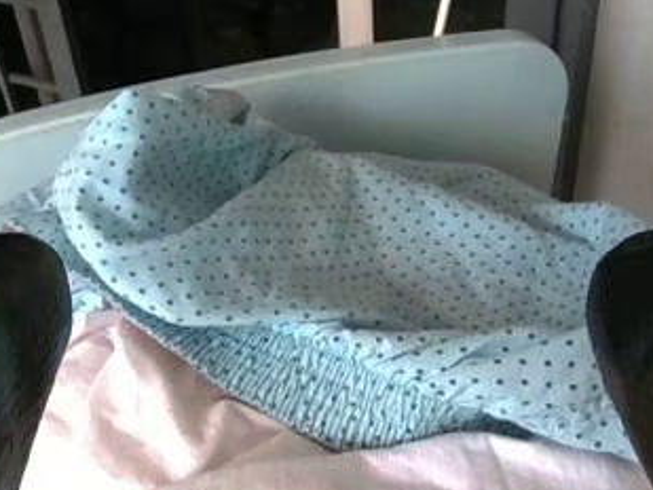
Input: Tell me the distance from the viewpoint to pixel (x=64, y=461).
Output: 26.4 cm
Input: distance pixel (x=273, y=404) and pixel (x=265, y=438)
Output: 1.6 cm
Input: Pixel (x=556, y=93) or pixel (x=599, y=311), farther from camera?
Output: pixel (x=556, y=93)
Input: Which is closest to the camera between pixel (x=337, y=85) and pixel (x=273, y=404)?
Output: pixel (x=273, y=404)
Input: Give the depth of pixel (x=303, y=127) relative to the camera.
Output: 50.4 cm
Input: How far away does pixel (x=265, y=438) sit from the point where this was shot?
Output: 26.3 cm
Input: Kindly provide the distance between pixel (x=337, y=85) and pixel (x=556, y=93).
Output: 13.7 cm
